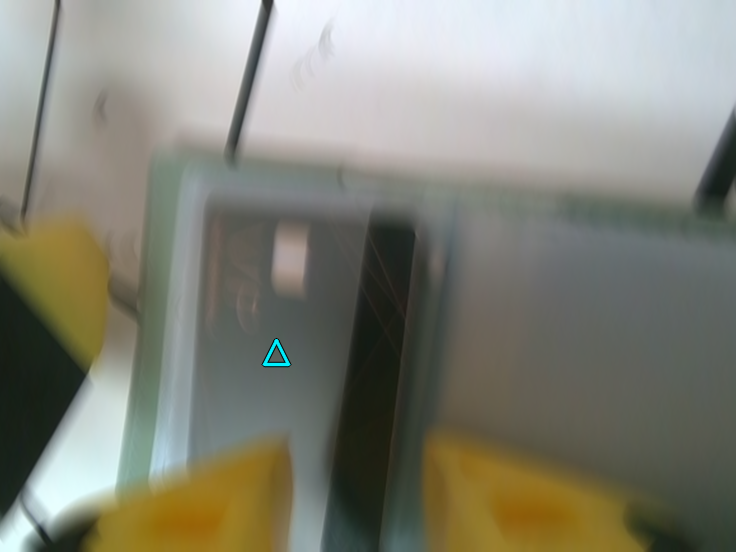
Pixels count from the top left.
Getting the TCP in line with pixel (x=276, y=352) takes 1.8cm to the left and 0.8cm up.
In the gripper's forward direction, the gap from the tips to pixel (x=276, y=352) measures 2.5cm.
